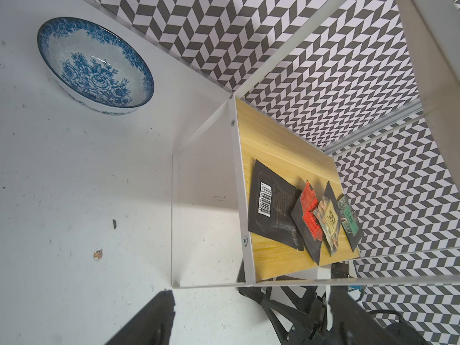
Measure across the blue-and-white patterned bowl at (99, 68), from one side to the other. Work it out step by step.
Real size: about 10.3 cm
Edge pixels: (72, 98), (114, 34)
Apparent size = sqrt((114 - 72)^2 + (98 - 34)^2) = 77 px
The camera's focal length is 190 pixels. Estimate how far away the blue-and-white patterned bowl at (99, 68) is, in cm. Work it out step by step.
Distance from the camera = focal length * real size / apparent size = 190 * 10.3 / 77 = 25.4 cm
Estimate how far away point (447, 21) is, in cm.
10.7
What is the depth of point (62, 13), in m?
0.288
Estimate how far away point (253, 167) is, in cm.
21.7
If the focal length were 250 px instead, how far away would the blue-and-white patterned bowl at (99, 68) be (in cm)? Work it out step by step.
Distance from the camera = focal length * real size / apparent size = 250 * 10.3 / 77 = 33.4 cm
